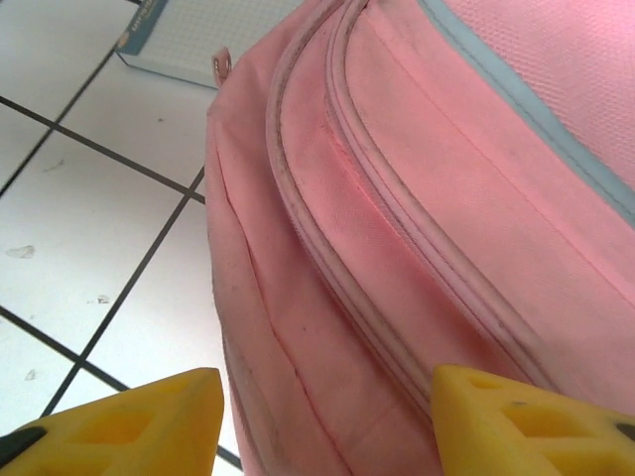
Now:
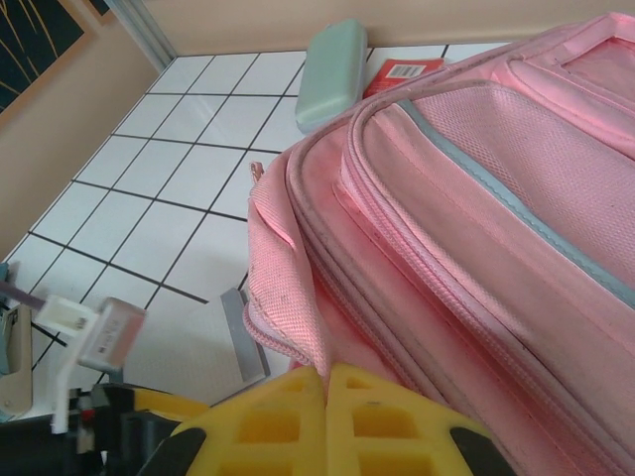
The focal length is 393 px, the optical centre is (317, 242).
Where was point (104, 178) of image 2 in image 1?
out of view
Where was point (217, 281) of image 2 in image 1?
[42, 76]
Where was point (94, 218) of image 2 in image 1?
out of view
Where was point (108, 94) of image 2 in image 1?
out of view
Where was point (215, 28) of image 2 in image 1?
out of view
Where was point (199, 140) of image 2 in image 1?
out of view
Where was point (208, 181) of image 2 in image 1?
out of view
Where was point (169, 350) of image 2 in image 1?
out of view
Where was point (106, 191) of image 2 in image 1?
out of view
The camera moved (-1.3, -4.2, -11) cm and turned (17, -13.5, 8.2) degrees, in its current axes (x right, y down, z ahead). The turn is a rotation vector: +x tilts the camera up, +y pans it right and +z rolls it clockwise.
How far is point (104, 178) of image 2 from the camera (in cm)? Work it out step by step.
In image 1: out of view, so can't triangulate
Depth ≈ 58.6 cm
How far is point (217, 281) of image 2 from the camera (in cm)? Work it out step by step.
In image 1: (42, 76)
Lens distortion: small
Corrected for the turn = (42, 76) rotated by (-17, 13.5, -8.2) degrees = (164, 240)
Shift in x = 164 − 217 = -53 px
Pixels from centre = 164 − 317 = -153 px
Depth = (focal length × move right − pixels from centre × move ahead) / shift = (393 × (-1.3) − (-153) × (-11)) / (-53) = (-510.9 − 1683) / (-53) = -2193.9 / (-53) = 41.4 cm
